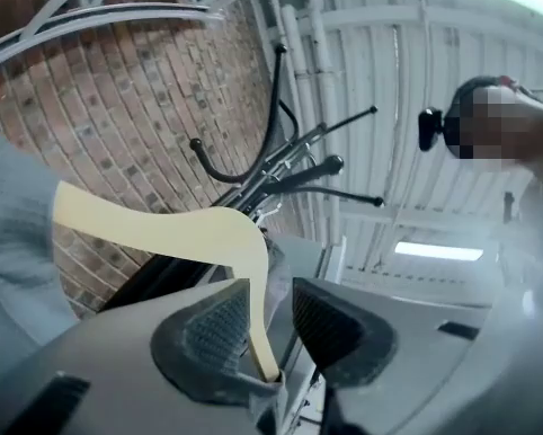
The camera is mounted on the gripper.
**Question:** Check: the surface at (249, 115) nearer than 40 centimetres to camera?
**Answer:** Nope.

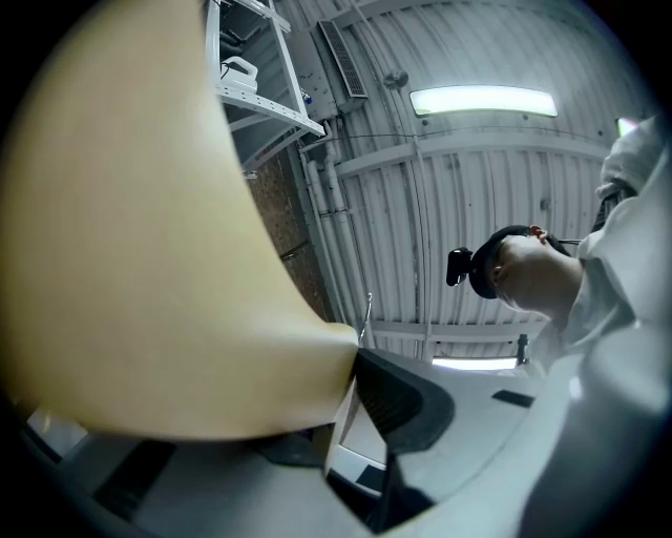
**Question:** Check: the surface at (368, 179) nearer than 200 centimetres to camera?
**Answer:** Yep.

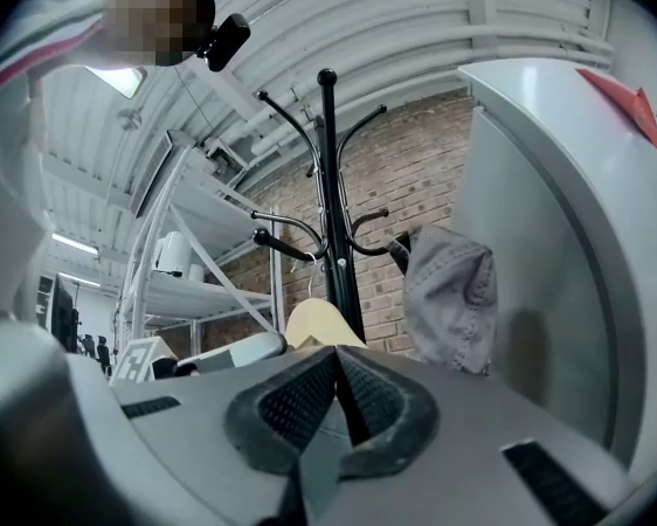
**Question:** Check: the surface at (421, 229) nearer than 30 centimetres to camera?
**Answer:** Yep.

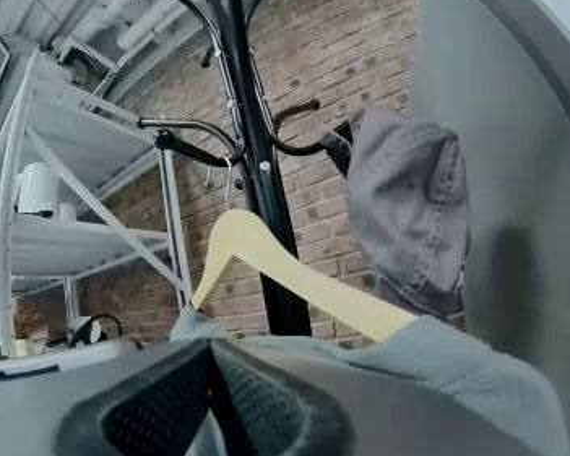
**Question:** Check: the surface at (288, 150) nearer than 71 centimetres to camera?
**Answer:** Yep.

